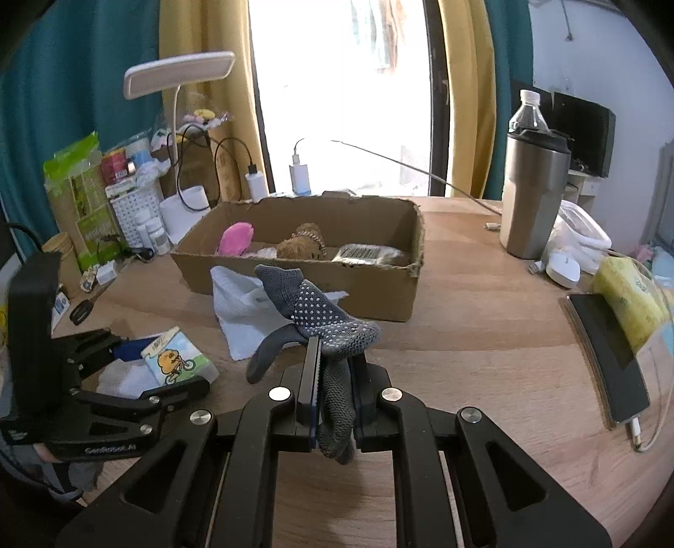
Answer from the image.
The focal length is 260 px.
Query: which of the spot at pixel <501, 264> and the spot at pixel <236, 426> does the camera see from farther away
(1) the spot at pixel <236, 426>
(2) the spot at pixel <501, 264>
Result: 2
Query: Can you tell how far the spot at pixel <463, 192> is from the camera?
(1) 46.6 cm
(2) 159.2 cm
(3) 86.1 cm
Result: 3
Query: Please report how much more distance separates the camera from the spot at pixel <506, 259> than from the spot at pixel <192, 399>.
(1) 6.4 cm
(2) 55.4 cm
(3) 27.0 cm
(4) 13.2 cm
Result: 4
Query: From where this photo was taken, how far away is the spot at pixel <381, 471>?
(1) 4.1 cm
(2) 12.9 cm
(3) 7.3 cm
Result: 2
